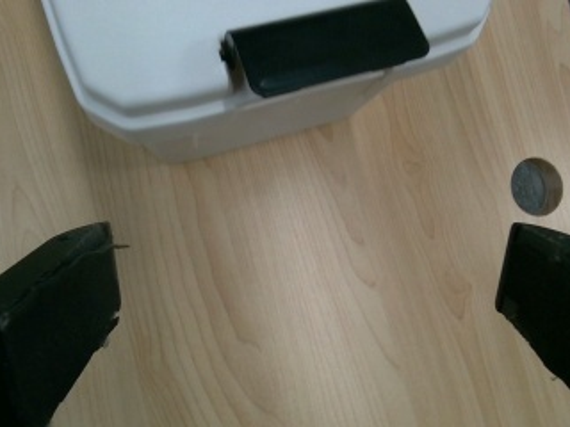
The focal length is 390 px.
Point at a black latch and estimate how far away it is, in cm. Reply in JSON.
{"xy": [326, 43], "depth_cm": 13.8}
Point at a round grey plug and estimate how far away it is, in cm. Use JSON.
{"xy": [537, 187], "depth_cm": 32.6}
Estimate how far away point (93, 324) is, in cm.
7.7
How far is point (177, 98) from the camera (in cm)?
13.9
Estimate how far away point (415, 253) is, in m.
0.300
